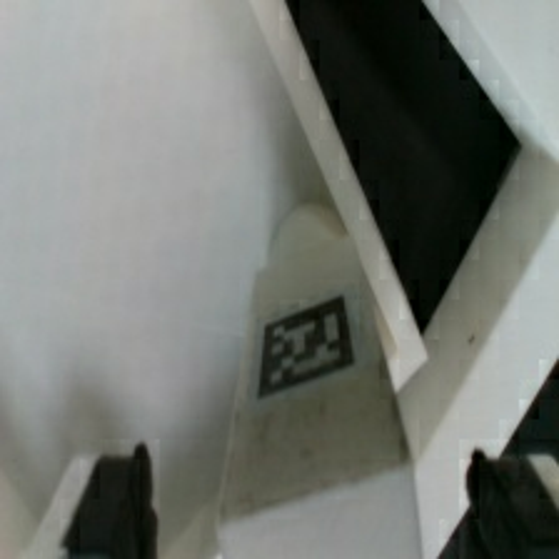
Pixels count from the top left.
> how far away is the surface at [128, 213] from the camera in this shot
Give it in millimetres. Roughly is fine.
Maybe 142 mm.
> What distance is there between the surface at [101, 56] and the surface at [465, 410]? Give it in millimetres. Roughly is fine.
Roughly 137 mm in a straight line.
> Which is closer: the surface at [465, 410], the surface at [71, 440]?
the surface at [465, 410]
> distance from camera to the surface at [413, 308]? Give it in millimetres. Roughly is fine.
Approximately 147 mm.
